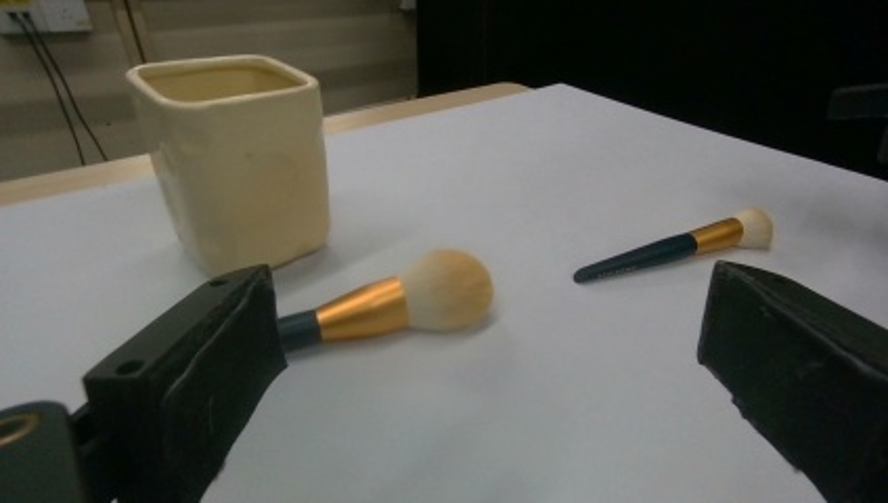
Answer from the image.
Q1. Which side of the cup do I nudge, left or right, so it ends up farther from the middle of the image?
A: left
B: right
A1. B

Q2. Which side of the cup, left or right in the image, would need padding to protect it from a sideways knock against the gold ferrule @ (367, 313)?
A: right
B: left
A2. A

